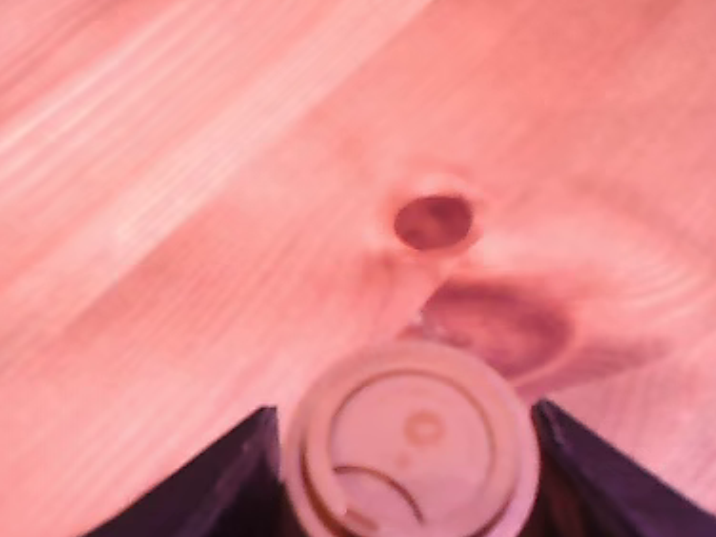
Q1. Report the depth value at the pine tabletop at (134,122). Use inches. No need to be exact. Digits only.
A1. 7

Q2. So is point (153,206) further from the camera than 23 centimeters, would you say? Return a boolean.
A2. False

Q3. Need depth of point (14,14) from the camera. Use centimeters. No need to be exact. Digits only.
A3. 20

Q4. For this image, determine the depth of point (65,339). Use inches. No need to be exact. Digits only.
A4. 6

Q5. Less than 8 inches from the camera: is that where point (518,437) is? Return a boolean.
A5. True

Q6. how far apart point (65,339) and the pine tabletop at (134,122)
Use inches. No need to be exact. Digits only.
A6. 2

